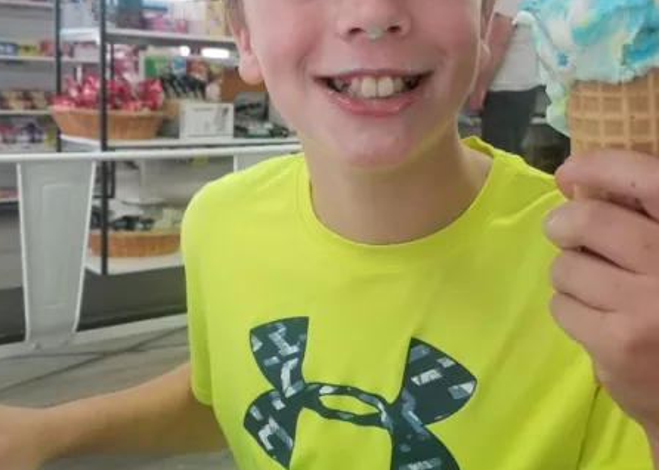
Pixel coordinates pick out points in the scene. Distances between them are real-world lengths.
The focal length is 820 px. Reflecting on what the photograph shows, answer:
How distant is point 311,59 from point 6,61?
805cm

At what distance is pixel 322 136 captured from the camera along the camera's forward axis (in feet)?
3.15

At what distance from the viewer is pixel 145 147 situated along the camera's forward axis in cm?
474

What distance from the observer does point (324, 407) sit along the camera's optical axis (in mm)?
1055

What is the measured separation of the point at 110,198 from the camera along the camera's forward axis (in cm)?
498

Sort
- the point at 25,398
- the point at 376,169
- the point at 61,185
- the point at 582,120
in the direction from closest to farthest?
the point at 582,120, the point at 376,169, the point at 61,185, the point at 25,398

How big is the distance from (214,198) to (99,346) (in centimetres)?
307

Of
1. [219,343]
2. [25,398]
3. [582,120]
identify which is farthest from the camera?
[25,398]

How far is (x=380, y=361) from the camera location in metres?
1.04

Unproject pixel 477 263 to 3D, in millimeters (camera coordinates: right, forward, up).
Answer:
(185, 1018, -36)

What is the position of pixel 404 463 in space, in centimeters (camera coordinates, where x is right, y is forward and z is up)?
(9, 101, -28)

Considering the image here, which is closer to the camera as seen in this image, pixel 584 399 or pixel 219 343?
pixel 584 399

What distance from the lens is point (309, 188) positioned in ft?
3.93

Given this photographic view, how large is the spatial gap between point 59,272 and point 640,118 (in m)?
2.00

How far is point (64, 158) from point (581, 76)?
6.20ft

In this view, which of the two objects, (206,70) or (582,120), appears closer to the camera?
(582,120)

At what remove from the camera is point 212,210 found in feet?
4.25

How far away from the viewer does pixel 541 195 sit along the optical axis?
1080 millimetres

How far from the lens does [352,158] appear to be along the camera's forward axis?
94cm

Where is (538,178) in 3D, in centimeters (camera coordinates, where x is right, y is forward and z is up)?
(28, 111, 8)

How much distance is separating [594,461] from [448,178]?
38 centimetres

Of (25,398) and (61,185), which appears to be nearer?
(61,185)

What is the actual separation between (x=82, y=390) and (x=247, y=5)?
114 inches
